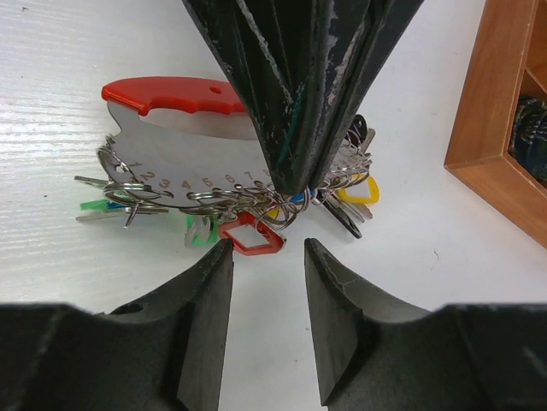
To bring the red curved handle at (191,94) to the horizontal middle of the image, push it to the right.
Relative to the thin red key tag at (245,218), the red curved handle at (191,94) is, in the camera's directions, 3.0 centimetres left, 6.2 centimetres up and 2.7 centimetres forward.
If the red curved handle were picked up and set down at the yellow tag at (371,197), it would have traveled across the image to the right.
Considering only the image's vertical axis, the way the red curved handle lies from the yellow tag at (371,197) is up.
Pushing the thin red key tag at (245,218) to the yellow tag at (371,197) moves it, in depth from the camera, farther
